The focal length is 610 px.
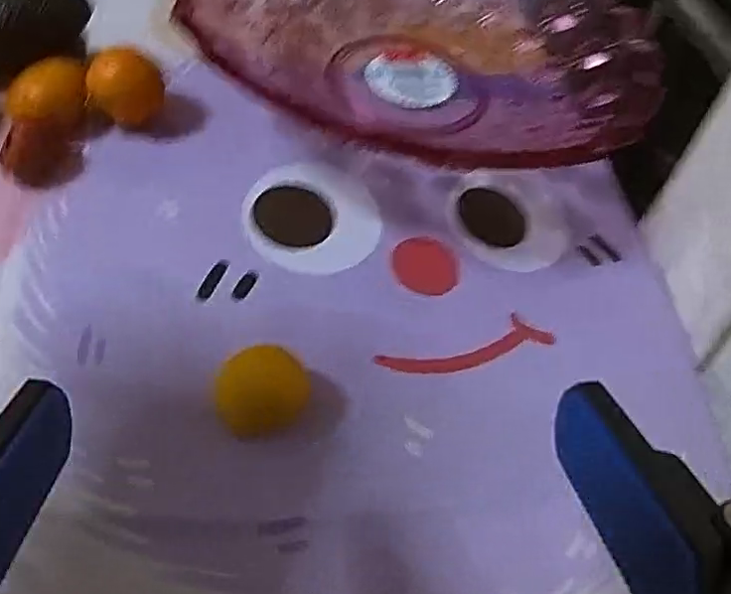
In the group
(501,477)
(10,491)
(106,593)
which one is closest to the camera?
(10,491)

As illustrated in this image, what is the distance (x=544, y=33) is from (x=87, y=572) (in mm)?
390

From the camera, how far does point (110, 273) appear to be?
25.5cm

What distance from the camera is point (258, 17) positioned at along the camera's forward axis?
32.4 cm

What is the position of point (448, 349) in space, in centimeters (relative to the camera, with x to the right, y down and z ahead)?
(3.6, 2.3, 26.3)

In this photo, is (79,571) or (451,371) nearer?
(79,571)

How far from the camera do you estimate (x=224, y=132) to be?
0.31 metres

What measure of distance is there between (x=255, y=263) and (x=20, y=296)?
0.359ft

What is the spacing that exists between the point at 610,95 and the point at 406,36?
148 mm

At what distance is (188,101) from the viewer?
1.052 feet

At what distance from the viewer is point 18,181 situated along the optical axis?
27.2 cm

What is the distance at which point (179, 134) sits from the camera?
30.6 centimetres

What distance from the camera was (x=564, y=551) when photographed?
222mm

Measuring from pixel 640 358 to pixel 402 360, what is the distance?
119mm

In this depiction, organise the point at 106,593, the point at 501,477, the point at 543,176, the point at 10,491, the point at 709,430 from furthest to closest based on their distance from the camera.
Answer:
1. the point at 543,176
2. the point at 709,430
3. the point at 501,477
4. the point at 106,593
5. the point at 10,491

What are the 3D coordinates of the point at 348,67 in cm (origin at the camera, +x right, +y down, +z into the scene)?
(-0.9, -14.1, 35.5)

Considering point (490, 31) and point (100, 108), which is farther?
point (490, 31)

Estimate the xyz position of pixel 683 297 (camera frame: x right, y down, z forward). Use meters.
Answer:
(0.165, 0.005, 0.284)

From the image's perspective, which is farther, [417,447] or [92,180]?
[92,180]

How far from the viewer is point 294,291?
0.27 meters

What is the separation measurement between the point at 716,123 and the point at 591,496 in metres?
0.21

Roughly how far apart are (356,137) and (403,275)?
7.5 centimetres

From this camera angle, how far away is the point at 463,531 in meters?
0.22
